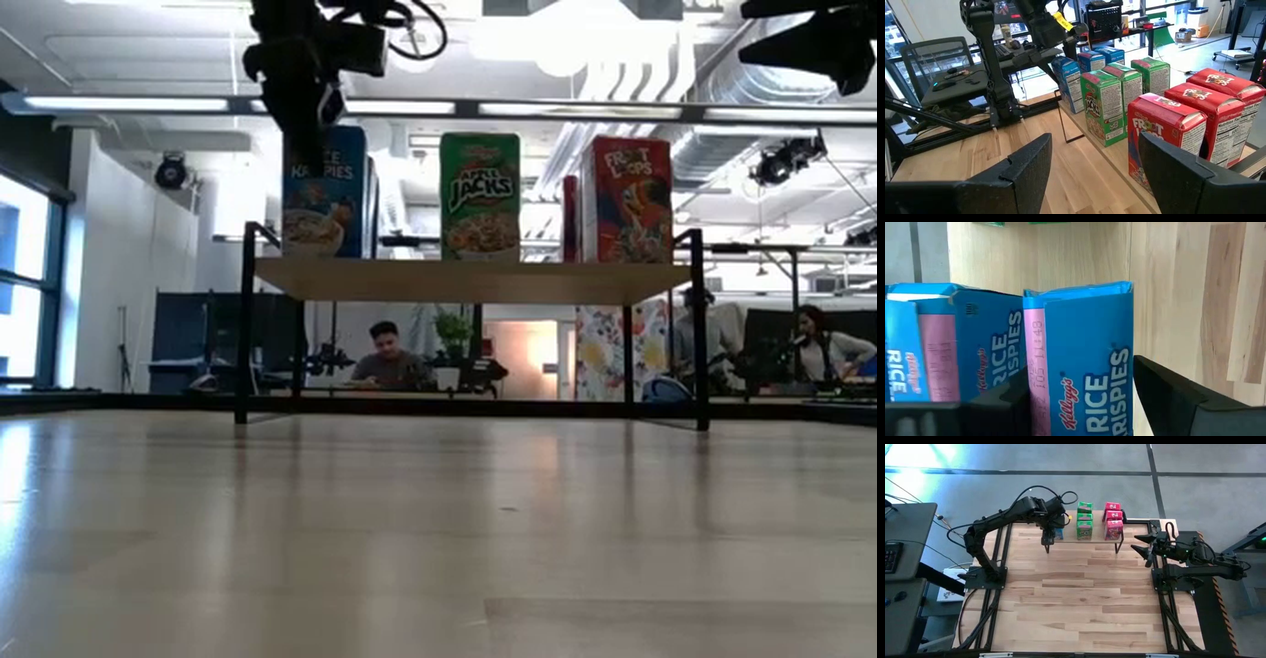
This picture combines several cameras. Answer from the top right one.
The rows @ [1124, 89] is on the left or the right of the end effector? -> Right.
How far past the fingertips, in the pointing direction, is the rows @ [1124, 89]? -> 0.212 m.
